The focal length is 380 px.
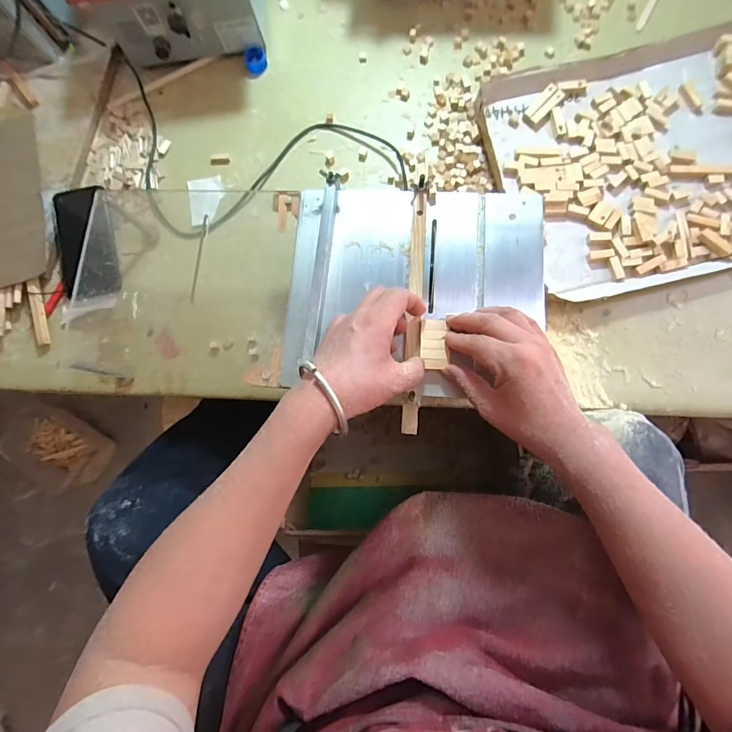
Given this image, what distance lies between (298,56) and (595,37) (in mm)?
434

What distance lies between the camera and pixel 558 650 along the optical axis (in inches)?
13.45

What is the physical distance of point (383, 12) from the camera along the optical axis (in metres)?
0.58

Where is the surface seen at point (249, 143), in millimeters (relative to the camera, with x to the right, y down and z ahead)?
(-174, -331, 568)

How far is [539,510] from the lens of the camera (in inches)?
14.76

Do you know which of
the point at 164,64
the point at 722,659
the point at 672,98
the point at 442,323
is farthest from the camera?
the point at 164,64

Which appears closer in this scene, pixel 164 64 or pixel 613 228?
pixel 613 228

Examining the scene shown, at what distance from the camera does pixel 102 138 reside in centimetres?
58.4

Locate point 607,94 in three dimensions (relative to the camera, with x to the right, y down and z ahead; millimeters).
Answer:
(325, -366, 513)

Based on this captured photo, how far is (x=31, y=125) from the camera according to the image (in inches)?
22.82

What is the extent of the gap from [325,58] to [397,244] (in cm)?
38.3

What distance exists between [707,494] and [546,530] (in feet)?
3.72

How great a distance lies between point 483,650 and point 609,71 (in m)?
0.73

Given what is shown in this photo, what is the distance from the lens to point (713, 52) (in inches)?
20.01

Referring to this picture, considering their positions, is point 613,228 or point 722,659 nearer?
point 722,659

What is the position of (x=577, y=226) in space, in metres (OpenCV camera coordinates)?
(0.270, -0.178, 0.486)

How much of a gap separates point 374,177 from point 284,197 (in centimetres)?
16.0

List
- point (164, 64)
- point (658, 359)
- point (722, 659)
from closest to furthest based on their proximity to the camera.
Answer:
point (722, 659), point (658, 359), point (164, 64)

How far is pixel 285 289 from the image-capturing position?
1.419ft

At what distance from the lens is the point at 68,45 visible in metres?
0.60

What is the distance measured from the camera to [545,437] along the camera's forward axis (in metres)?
0.30

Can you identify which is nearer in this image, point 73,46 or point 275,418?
point 275,418

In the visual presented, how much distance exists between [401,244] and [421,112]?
271 millimetres
